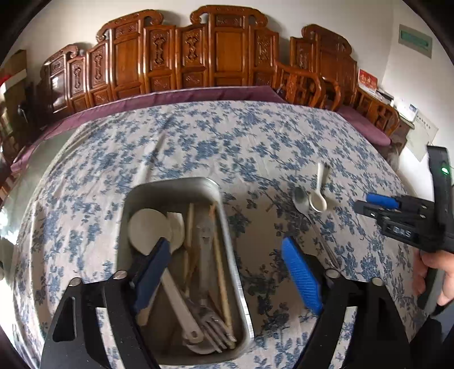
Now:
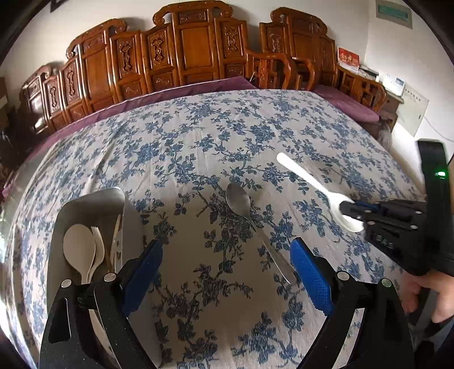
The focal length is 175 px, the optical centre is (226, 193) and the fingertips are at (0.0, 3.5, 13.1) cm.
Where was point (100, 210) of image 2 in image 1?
[176, 197]
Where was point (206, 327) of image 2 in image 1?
[281, 300]
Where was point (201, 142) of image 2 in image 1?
[257, 148]
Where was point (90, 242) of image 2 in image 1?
[163, 227]
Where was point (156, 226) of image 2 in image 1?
[231, 216]
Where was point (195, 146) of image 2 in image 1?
[252, 150]
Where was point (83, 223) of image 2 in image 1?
[154, 208]
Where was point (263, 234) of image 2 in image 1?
[316, 228]
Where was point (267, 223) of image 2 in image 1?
[317, 221]
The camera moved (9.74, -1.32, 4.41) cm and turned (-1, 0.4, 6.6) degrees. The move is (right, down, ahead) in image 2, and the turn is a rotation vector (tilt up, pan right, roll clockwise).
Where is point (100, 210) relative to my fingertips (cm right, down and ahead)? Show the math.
Match in image 1: (176, 197)
Lens distortion: too large to triangulate
Depth ≈ 19.0 cm
Right of the camera ≈ -17.0 cm
Down from the camera ≈ 2.3 cm
Offset = (right, down, depth) − fingertips = (-17.0, 2.3, 19.0) − (0.0, 3.5, 13.1) = (-17.0, -1.2, 5.9) cm
If I closed now, would that point be between the fingertips? no
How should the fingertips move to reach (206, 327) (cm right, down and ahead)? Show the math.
Match in image 1: (281, 300)
Lens distortion: too large to triangulate
Depth ≈ 13.2 cm
Right of the camera ≈ -1.9 cm
Down from the camera ≈ 13.0 cm
Offset = (right, down, depth) − fingertips = (-1.9, 13.0, 13.2) − (0.0, 3.5, 13.1) = (-1.9, 9.5, 0.1) cm
If I closed now, would that point be between the fingertips? no
